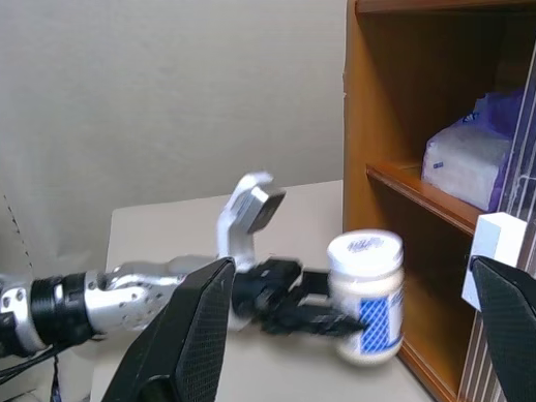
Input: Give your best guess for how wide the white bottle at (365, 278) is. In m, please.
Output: Something like 0.055 meters.
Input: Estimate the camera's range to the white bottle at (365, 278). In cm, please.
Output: Somewhere near 30.1 centimeters.
